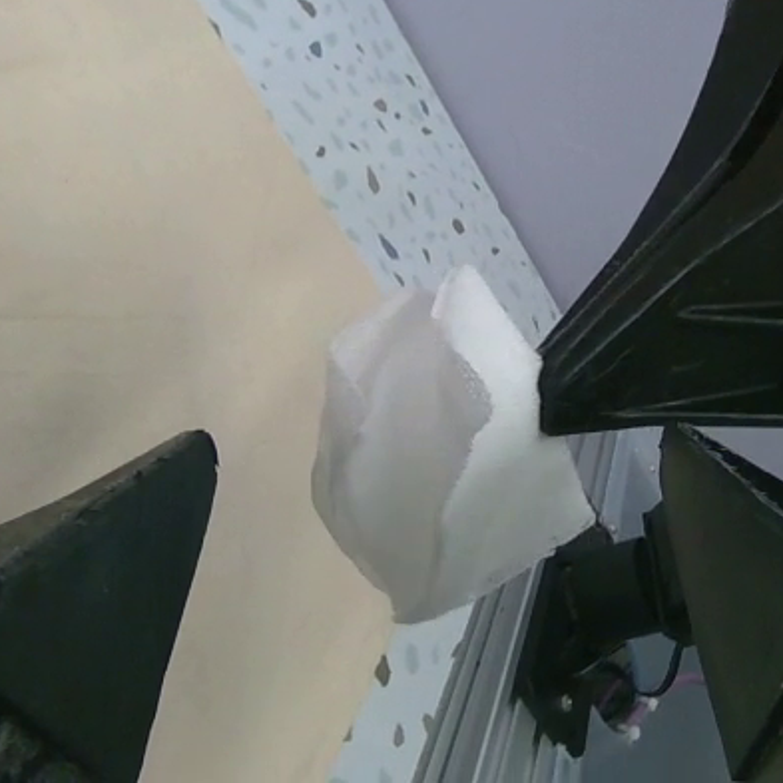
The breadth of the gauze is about 2 in.
